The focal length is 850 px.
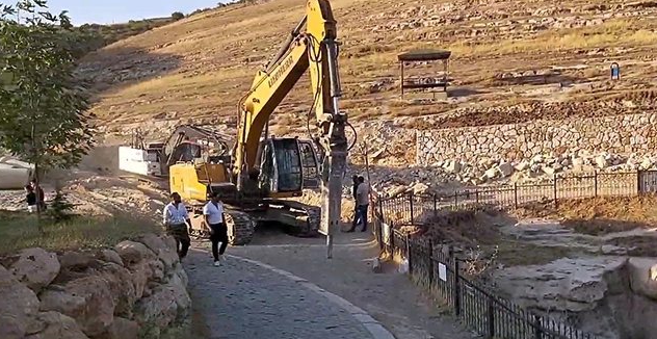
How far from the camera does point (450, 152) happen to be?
3219 cm

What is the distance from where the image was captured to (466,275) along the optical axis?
44.2 feet

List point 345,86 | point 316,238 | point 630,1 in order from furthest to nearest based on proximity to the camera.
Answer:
point 630,1 > point 345,86 > point 316,238

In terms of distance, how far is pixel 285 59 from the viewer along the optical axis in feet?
62.9

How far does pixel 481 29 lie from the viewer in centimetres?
5820

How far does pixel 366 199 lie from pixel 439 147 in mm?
11022

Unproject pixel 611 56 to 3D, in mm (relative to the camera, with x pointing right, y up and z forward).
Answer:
(15662, 6236, 46957)

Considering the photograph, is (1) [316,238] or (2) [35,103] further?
(1) [316,238]

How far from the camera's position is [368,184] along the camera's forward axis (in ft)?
83.3

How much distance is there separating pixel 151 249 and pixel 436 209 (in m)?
13.5

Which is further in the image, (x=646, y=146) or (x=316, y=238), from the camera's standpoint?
(x=646, y=146)

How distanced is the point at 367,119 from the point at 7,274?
32.5 m

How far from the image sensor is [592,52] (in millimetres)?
48519

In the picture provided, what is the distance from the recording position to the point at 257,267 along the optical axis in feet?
51.0

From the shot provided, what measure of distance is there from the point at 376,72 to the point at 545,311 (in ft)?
118

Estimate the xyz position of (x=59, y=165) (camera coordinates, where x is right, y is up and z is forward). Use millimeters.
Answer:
(-3492, 47, 11027)

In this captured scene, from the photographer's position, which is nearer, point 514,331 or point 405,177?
point 514,331

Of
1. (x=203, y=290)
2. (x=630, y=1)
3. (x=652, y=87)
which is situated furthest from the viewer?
(x=630, y=1)

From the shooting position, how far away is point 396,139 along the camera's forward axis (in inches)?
1362

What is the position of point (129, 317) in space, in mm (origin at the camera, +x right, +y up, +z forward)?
(-1867, -1389, 7959)

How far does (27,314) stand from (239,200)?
1548 cm

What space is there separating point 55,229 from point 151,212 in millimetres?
13381

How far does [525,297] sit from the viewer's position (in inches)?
616
